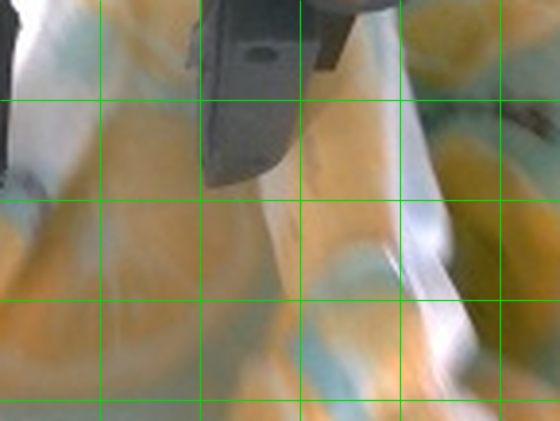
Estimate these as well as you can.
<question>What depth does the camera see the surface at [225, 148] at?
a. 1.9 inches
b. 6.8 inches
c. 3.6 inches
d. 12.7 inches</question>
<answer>c</answer>
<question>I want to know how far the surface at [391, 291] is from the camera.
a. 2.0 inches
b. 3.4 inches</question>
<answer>b</answer>
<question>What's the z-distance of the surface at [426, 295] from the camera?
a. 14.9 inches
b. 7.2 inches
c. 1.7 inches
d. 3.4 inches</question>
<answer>d</answer>
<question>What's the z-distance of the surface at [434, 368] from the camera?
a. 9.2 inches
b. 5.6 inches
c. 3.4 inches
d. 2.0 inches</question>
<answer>c</answer>
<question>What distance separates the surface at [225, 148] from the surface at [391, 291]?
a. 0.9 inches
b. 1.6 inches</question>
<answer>a</answer>
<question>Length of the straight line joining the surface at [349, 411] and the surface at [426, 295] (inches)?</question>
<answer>0.6 inches.</answer>
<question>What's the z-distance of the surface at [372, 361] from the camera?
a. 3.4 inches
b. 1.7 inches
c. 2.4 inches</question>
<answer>a</answer>
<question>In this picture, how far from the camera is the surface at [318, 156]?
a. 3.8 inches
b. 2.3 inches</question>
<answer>a</answer>
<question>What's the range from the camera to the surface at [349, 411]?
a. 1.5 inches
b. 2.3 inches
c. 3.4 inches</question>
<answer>c</answer>
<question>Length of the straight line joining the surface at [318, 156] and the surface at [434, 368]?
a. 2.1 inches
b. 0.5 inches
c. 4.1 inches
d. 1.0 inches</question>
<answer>d</answer>
